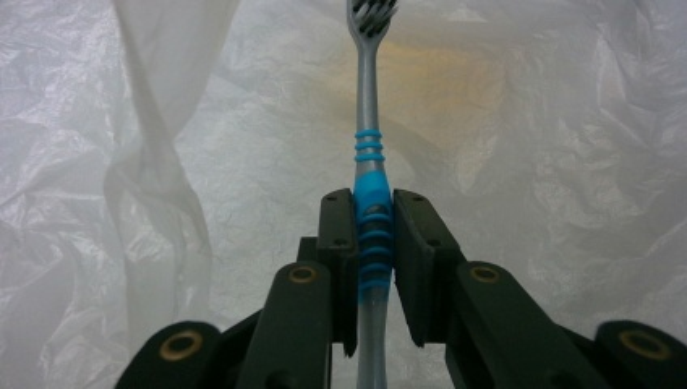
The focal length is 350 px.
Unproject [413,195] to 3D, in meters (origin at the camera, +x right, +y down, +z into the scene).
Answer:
(0.022, 0.000, 0.105)

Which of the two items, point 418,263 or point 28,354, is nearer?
point 418,263

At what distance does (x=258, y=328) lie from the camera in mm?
56

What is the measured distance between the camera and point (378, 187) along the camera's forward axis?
4.21 inches

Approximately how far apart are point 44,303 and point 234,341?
0.495ft

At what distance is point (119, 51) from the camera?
21.7 centimetres

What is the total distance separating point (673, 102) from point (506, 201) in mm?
112

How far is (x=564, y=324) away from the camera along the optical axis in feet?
0.50

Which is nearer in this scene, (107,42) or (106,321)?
(106,321)

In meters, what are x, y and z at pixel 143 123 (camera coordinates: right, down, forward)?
(-0.111, -0.039, 0.195)

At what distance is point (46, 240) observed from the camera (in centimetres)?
16.8

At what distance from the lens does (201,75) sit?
0.686 ft

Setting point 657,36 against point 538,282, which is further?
point 657,36

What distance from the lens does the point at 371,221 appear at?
9.9 cm

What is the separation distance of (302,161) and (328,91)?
0.05 meters

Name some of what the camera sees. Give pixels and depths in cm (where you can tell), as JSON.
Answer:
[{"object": "toothbrush", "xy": [370, 146], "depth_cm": 11.5}, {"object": "crinkled clear plastic bag", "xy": [527, 122]}]

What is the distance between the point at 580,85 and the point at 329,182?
0.15 metres

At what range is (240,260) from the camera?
16.5 centimetres
